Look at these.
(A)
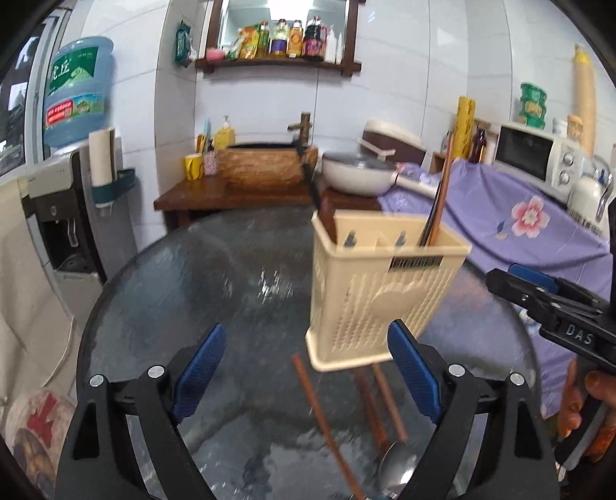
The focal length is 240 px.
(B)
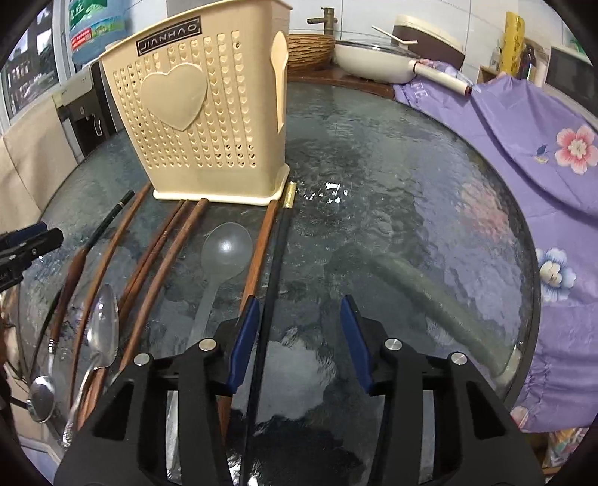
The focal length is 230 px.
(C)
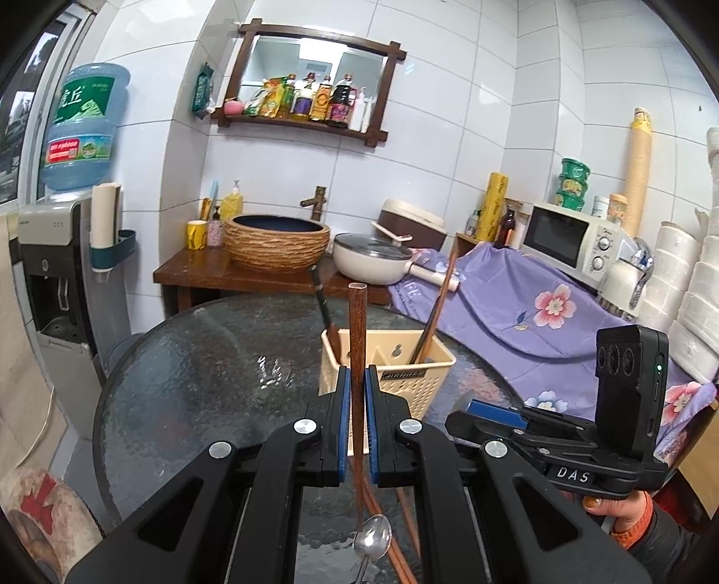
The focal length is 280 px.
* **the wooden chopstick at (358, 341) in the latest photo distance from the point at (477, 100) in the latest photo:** 158.9 cm
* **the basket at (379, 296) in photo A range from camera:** 18.7 cm
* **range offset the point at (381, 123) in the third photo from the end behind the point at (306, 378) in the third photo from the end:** 63.4 cm
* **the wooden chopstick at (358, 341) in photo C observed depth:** 11.2 cm
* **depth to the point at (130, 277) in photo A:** 34.0 cm
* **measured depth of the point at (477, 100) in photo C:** 107.6 cm
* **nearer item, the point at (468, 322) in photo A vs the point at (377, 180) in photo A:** the point at (468, 322) in photo A
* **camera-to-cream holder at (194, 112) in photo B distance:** 12.6 cm
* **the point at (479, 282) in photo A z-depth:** 41.1 cm
